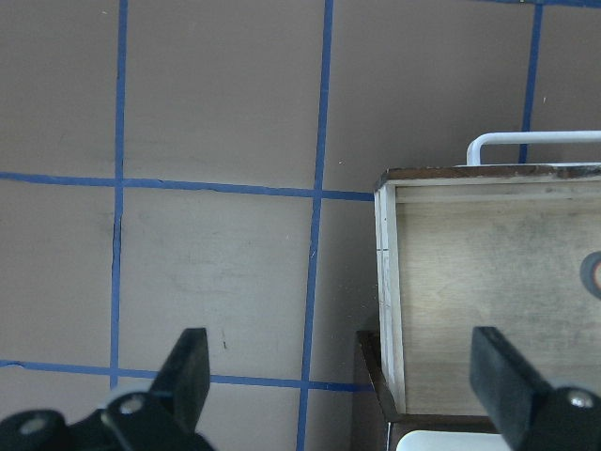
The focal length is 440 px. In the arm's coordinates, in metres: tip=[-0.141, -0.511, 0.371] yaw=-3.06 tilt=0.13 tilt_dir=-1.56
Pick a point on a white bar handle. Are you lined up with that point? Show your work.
White bar handle: at (583, 135)
Spot straight below the gripper: (322, 233)
Error right in the image ≈ 0.233 m
Error up in the image ≈ 0.097 m
Image right, in the arm's axes = (cos(yaw), sin(yaw)) = (cos(-3.06), sin(-3.06)) = (-0.997, -0.082)
Image up, in the arm's axes = (-sin(yaw), cos(yaw)) = (0.082, -0.997)
Move = error right × image right + error up × image up = 0.233 × (-0.997, -0.082) + 0.097 × (0.082, -0.997) = (-0.224, -0.116) m
New position = tip + move = (-0.141, -0.511) + (-0.224, -0.116) = (-0.365, -0.627) m
Length of the move = √((-0.224)² + (-0.116)²) = 0.252 m
Lined up (within 0.02 m)? 0.252 ≥ 0.02, so no
